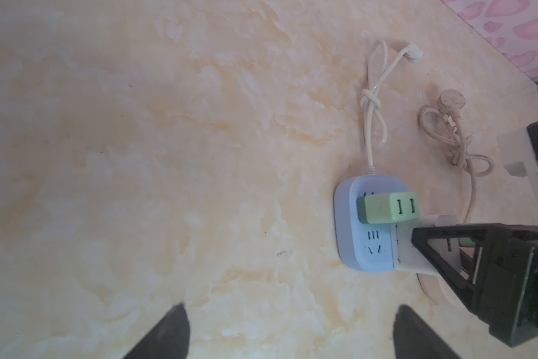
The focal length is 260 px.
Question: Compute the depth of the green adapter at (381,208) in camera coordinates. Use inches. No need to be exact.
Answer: 10 in

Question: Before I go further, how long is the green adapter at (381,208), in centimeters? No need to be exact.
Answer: 6 cm

